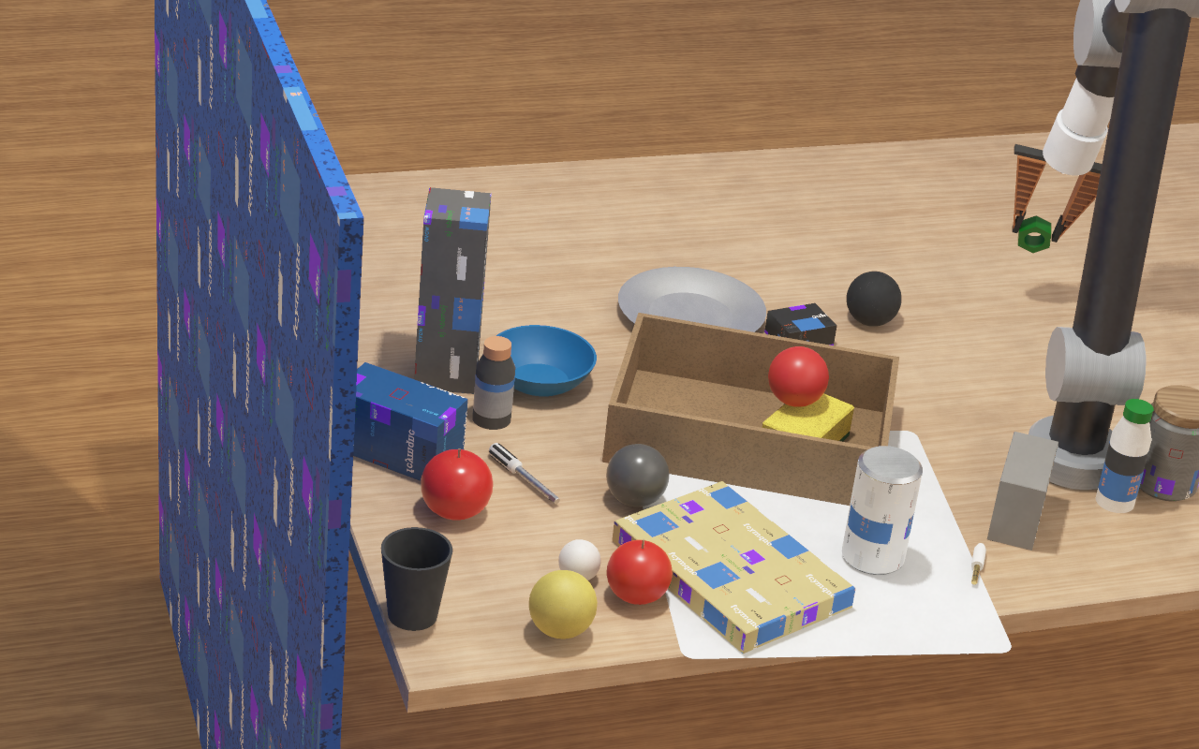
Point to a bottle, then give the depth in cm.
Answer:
(1126, 458), 253.7 cm

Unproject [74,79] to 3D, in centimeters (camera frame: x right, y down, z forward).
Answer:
(-103.0, -58.0, 463.3)

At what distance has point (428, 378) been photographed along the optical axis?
2.65 meters

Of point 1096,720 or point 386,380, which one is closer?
point 386,380

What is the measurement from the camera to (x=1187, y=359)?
2868 mm

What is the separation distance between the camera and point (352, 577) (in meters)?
3.38

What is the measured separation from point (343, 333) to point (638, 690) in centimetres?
137.0

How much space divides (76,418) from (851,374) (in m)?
1.47

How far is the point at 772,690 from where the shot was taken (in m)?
3.25

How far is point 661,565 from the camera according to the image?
2.33m

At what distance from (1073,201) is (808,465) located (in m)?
0.55

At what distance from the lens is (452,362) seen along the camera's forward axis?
263.3 centimetres

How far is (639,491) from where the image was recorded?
8.077 ft

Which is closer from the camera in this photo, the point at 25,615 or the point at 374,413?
the point at 374,413

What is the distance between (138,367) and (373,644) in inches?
30.80

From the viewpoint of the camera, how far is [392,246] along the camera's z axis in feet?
9.58

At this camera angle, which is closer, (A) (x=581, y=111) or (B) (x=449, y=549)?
(B) (x=449, y=549)

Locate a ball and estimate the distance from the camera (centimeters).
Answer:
[563, 604], 226.2 centimeters

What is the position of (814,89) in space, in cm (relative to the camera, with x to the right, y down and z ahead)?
(44.7, -59.3, 490.9)
